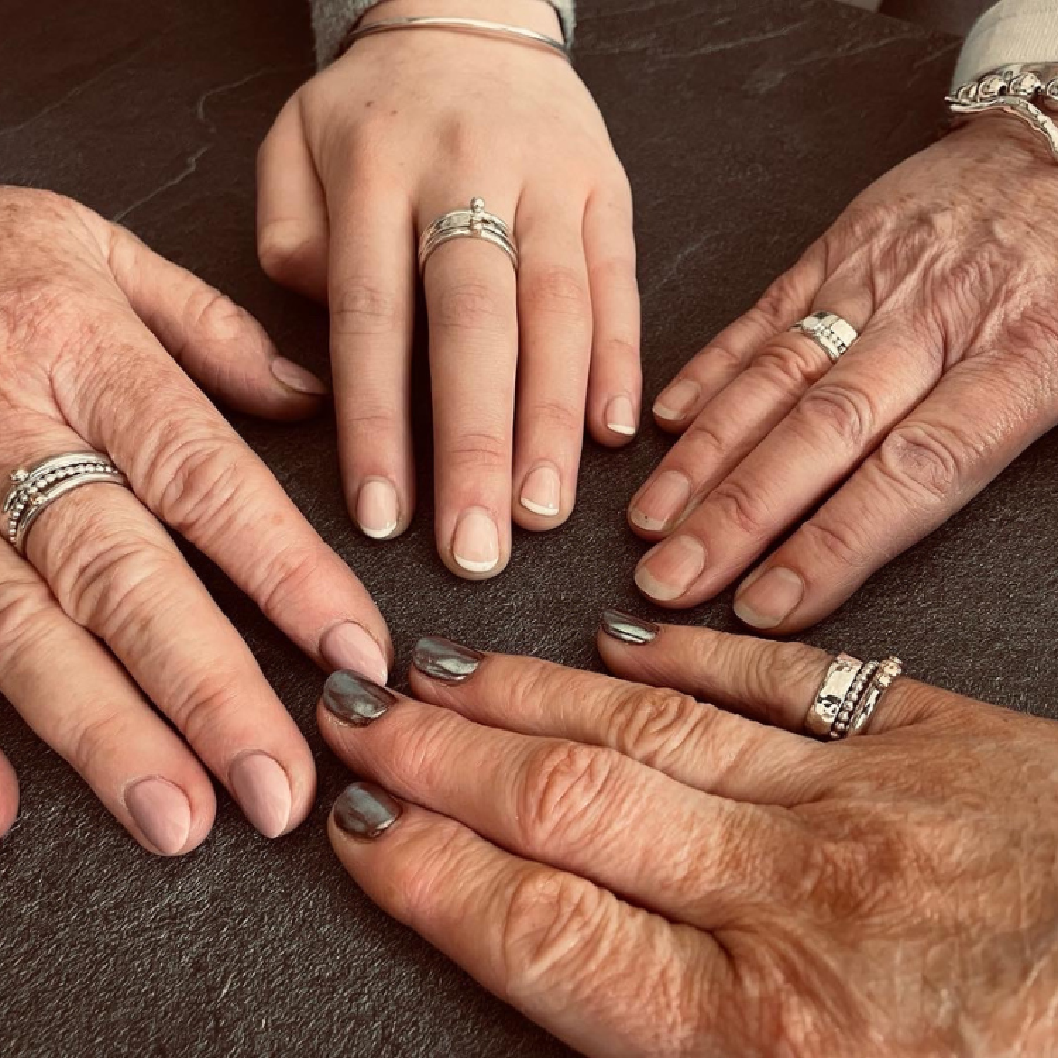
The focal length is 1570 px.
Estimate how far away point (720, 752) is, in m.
0.270
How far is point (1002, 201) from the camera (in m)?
0.353
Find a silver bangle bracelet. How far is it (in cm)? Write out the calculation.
Position in the image: (457, 26)
Edges: (353, 28), (567, 48)
Apparent size = sqrt((567 - 353)**2 + (48 - 28)**2) = 215 px
True size ~ 5.6 cm
Distance = focal length * true size / apparent size = 1570 * 5.6 / 215 = 40.9 cm
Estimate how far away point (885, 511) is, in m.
0.306
